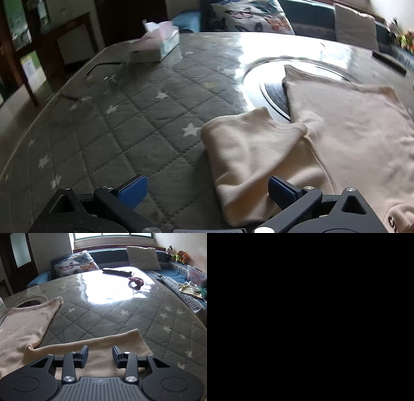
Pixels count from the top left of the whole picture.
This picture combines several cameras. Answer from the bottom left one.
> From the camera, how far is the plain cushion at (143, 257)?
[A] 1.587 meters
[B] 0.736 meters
[A]
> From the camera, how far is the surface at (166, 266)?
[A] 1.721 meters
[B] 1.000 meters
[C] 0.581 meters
[A]
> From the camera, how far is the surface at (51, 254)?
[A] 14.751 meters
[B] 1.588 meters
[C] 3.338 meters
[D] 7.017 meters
[B]
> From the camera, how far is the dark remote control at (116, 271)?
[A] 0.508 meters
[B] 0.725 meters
[A]
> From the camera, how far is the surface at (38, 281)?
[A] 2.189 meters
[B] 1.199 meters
[B]
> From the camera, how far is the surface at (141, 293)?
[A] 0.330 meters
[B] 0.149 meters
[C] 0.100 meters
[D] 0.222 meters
[A]
